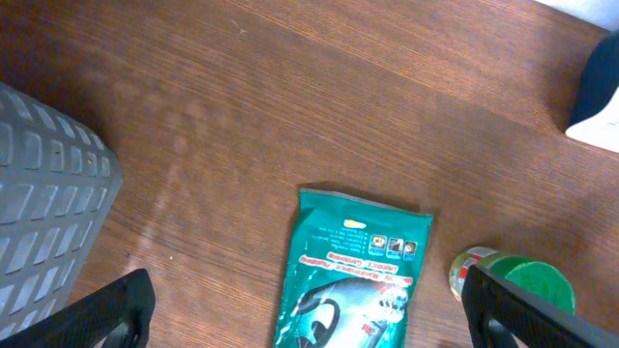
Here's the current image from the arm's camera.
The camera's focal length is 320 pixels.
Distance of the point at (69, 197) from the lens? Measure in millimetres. 232 millimetres.
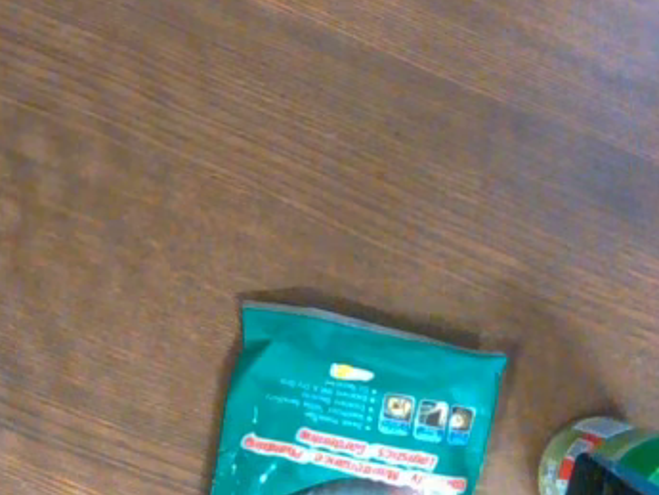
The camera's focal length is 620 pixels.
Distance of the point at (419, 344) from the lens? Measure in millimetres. 329 millimetres.
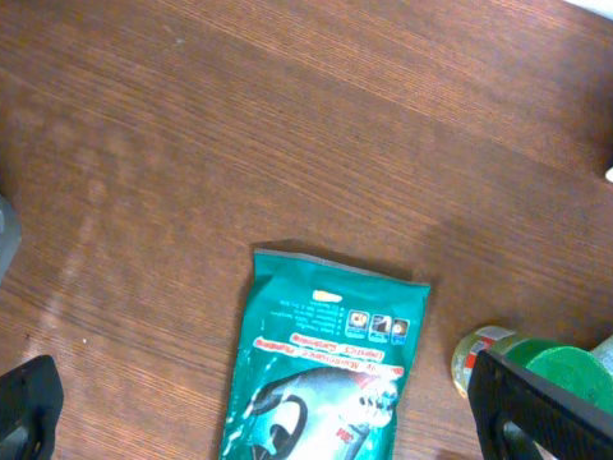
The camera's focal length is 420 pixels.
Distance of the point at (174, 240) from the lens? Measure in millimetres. 327 millimetres.
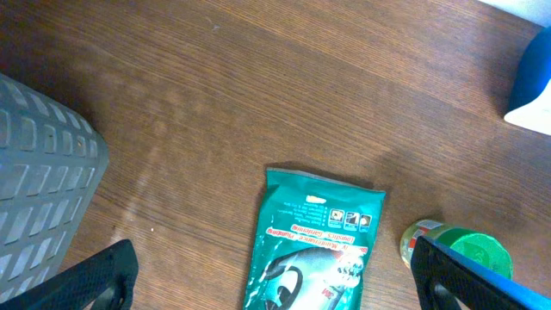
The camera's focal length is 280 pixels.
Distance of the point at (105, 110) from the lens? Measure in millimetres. 334 millimetres.
